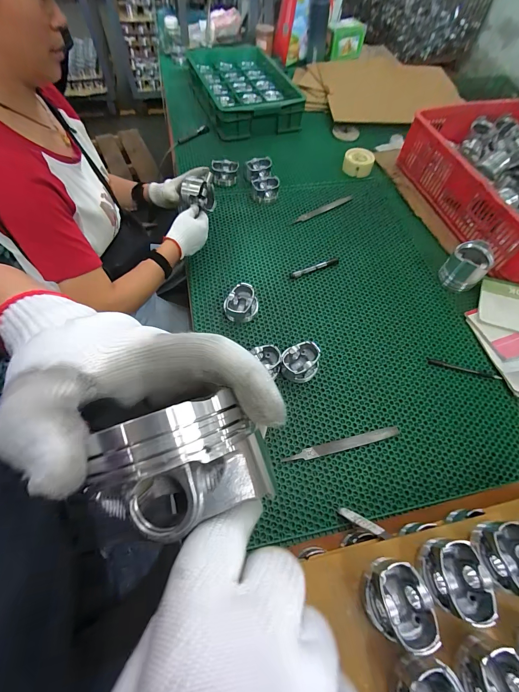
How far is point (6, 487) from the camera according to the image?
16.5 cm

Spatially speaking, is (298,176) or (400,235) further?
(298,176)

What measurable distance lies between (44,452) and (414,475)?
0.62m

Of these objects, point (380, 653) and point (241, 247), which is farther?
point (241, 247)

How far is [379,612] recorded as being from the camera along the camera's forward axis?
1.160 feet

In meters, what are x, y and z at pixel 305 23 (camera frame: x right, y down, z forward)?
(0.190, -1.328, 1.236)

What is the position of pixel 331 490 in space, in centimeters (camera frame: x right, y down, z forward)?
(12.9, 26.0, 53.9)

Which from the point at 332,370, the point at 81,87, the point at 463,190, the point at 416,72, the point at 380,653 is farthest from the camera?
the point at 81,87

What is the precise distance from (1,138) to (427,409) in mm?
874

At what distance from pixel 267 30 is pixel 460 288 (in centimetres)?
143.6

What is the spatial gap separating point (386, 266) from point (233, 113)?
0.74 meters

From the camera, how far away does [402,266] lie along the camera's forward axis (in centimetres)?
80.1

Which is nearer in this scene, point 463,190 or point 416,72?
point 463,190

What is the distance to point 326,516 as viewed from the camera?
0.52 metres

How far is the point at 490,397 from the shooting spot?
0.63 m

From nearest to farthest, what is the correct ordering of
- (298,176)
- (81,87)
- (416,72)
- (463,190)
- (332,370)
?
(332,370), (463,190), (298,176), (416,72), (81,87)

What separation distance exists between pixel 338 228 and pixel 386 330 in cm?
34.9

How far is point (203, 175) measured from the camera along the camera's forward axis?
0.73m

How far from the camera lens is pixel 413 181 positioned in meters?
0.96

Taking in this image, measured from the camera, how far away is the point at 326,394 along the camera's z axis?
0.63 meters

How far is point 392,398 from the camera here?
62.8 centimetres

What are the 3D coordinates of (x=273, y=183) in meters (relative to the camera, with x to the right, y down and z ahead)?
(0.042, -0.486, 0.897)

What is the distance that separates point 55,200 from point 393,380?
71.8cm
